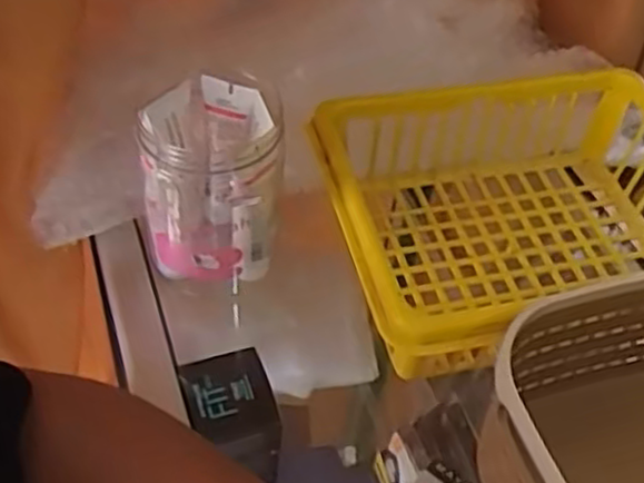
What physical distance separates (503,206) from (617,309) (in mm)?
167

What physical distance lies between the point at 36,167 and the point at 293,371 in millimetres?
303

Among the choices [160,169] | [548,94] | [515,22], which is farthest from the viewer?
[515,22]

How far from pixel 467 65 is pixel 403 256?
0.170m

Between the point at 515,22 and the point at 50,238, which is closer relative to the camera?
the point at 50,238

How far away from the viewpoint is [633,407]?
501 mm

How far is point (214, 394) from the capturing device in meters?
0.589

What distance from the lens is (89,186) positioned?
559 millimetres

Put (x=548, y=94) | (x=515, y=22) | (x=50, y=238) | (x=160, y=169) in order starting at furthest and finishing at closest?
1. (x=515, y=22)
2. (x=548, y=94)
3. (x=50, y=238)
4. (x=160, y=169)

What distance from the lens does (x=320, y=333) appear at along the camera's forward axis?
0.760 meters

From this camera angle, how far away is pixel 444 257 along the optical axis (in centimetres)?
57.2

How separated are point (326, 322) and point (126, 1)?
0.334 metres

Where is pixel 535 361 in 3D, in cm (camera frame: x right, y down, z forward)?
(12.1, 6.8, 46.4)

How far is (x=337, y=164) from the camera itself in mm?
527

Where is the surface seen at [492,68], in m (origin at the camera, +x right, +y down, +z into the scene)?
(0.134, -0.136, 0.640)

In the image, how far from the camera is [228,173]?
45.4cm

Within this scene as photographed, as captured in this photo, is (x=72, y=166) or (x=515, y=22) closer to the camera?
(x=72, y=166)

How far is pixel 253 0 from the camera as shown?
672 millimetres

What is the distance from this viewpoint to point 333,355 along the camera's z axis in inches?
29.76

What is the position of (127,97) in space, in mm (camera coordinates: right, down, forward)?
(-138, -102, 569)

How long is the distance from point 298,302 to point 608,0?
0.369 metres

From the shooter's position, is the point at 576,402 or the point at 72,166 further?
the point at 72,166

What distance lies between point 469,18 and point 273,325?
323mm
